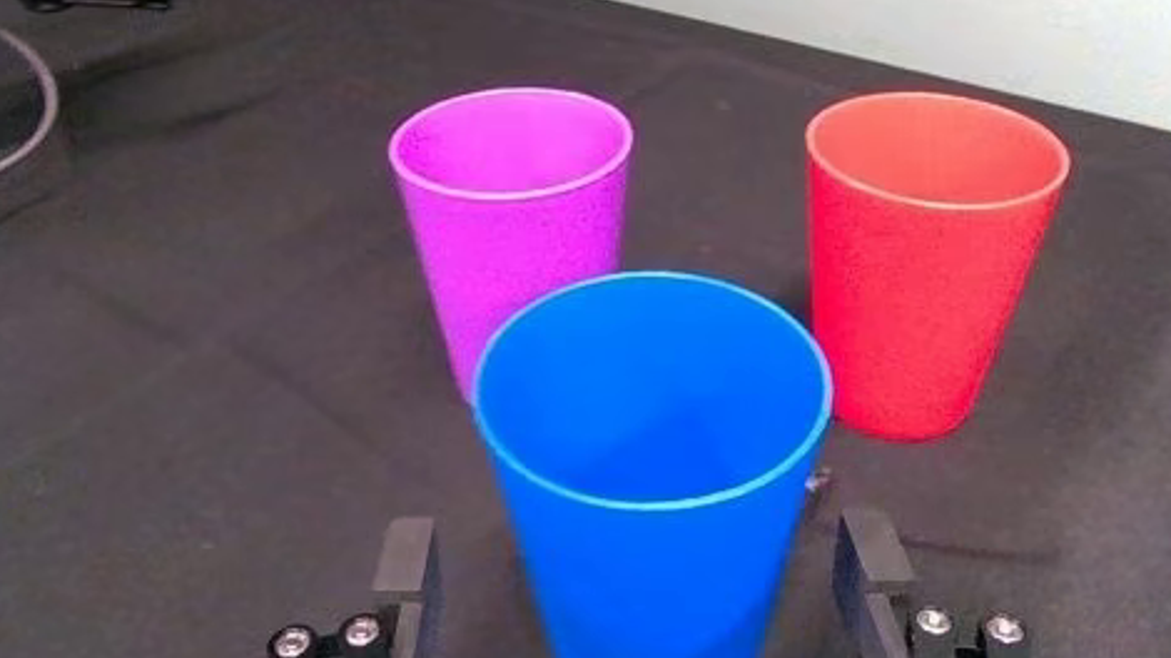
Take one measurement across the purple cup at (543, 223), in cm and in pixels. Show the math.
Real size ≈ 5.7 cm
Edges: (419, 261), (624, 199)
Size in the image = √((624 - 419)² + (261 - 199)²) = 214 px
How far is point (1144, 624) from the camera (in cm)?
22.4
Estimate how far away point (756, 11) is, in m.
0.87
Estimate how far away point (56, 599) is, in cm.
23.9
